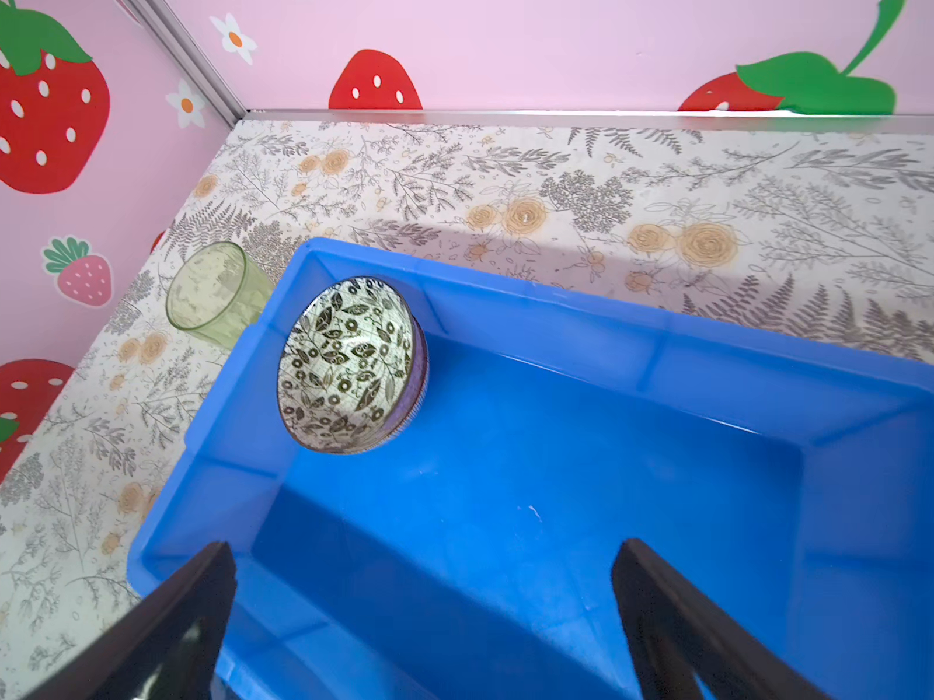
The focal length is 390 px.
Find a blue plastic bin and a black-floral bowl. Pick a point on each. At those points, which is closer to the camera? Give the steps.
Blue plastic bin: at (787, 460), depth ≈ 23.4 cm
Black-floral bowl: at (355, 351), depth ≈ 32.5 cm
Depths: 23.4 < 32.5
Closer: blue plastic bin
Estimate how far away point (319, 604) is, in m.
0.29
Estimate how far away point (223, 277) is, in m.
0.34
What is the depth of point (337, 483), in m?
0.32
